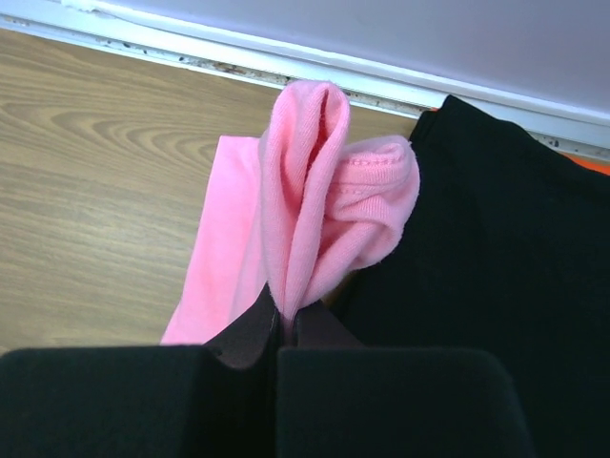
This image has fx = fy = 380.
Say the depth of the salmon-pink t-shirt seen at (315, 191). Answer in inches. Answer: 3.8
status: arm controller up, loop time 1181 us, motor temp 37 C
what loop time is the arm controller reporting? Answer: 1181 us
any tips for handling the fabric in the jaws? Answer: Keep a firm grip on the bunched part and lift slowly so the loose fabric doesn't snag or drag.
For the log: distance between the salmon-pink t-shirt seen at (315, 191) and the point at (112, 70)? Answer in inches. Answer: 11.3
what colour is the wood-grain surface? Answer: It's brown.
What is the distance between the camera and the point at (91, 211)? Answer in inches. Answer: 11.6
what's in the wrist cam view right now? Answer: A gripper is holding a bunched-up pink cloth over a wood-grain surface, with a black cloth on the right and a pale panel along the top.
